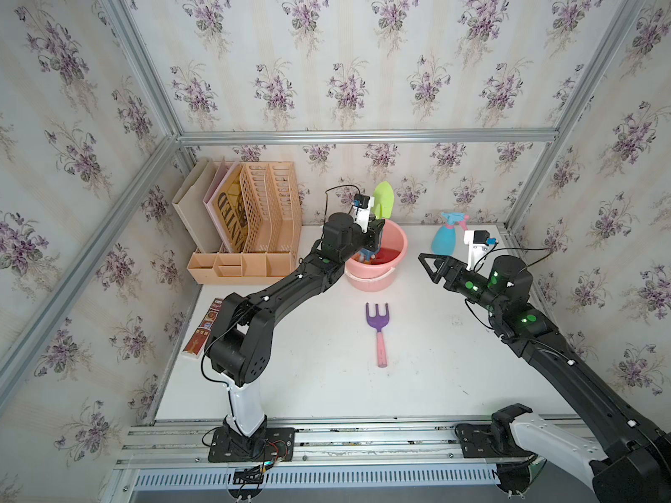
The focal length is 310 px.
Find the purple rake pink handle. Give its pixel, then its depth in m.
(379, 320), 0.954 m
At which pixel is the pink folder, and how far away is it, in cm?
(224, 172), 95.0 cm
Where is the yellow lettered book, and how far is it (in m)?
(226, 205), 0.949 m
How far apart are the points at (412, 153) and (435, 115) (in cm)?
14.1
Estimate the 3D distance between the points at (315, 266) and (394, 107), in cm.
58.7
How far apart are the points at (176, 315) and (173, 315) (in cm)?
2.0
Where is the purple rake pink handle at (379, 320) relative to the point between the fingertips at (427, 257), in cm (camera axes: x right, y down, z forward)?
-9.8, 19.9, 22.0
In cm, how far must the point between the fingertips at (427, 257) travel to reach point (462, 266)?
11.2
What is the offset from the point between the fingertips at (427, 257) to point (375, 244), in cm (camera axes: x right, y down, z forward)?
-12.2, -3.3, 3.8
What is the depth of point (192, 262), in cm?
100.3
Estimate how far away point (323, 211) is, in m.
1.228
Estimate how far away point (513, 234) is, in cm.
127.9
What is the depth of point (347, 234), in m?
0.681
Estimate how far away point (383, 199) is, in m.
0.819
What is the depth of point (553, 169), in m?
1.034
